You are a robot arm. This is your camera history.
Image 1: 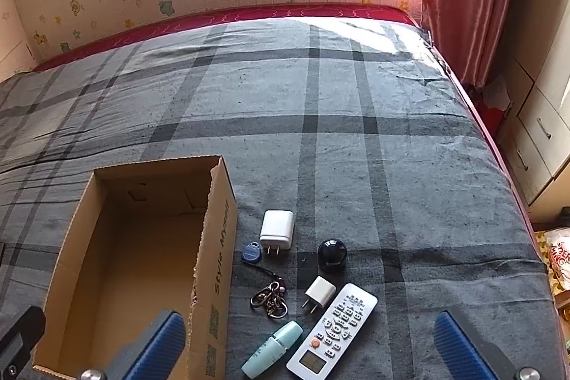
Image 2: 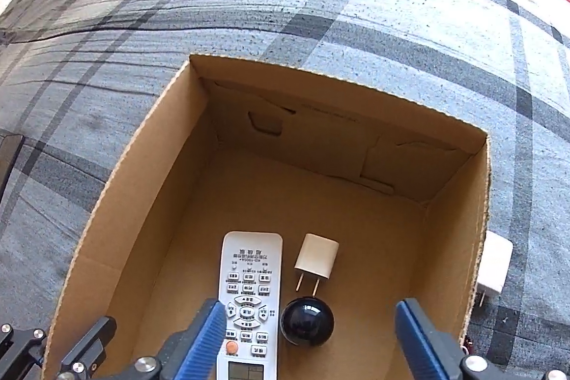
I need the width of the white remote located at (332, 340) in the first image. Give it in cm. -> approx. 4.7 cm
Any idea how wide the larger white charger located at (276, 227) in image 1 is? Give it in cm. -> approx. 4.6 cm
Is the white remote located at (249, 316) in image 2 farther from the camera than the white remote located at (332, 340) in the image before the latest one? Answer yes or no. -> no
